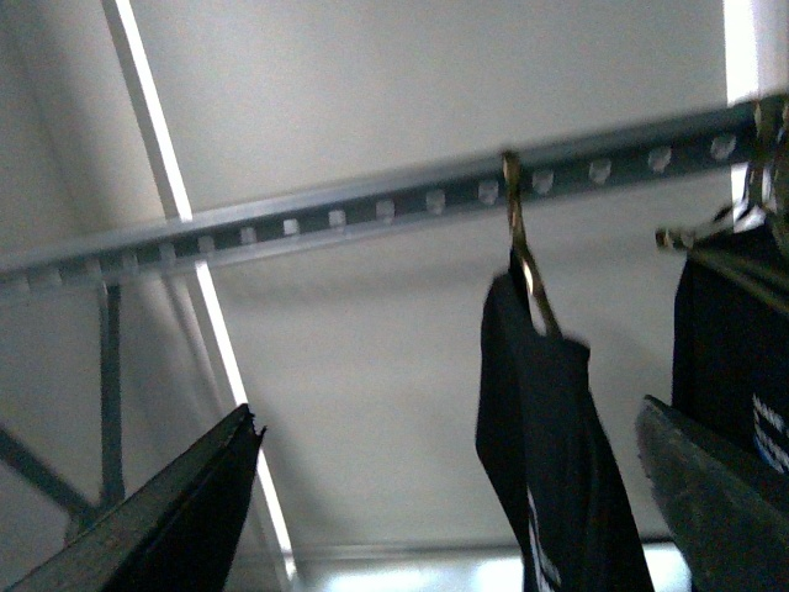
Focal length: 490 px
Say whether the rail seen at column 371, row 204 is left of the gripper.
Answer: yep
From the fingertips, how far forward (along the gripper axis) is the rail seen at column 371, row 204? Report lengths in m. Digits only.
Answer: 0.404
